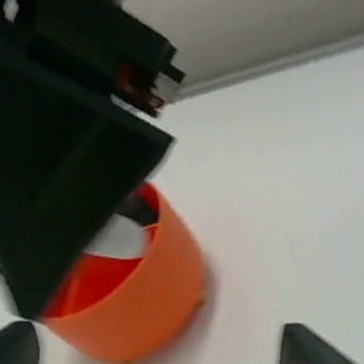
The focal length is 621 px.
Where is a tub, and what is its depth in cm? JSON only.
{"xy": [137, 290], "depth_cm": 46.4}
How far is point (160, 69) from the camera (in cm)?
17.7
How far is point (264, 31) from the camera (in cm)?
75.3
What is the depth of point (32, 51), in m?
0.163
